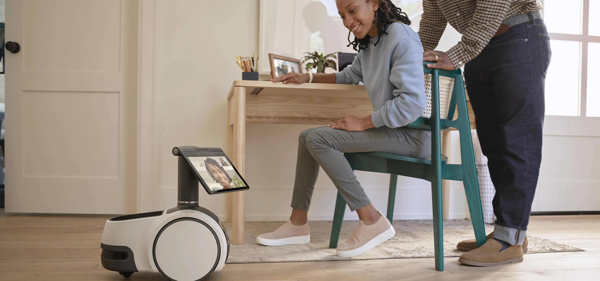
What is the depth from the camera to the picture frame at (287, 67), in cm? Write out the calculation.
Edge pixels: (270, 65), (301, 65)
True span parallel to the image plane ≈ 15.4 cm
Span in the image = 301 - 270 = 31 px
Focal length ≈ 400 px
Depth = focal length · true span / span in the image = 400 · 15.4 / 31 = 198.7 cm
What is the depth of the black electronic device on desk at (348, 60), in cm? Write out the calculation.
Edge pixels: (337, 54), (357, 54)
True span parallel to the image plane ≈ 10.0 cm
Span in the image = 357 - 337 = 20 px
Depth = focal length · true span / span in the image = 400 · 10.0 / 20 = 200.0 cm
